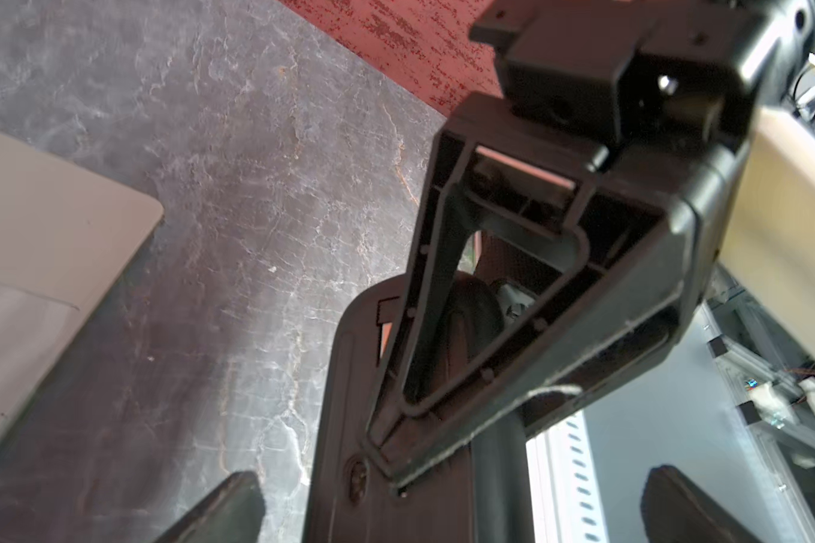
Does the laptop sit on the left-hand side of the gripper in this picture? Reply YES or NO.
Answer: YES.
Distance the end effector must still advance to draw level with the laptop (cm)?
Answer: Around 13.6 cm to go.
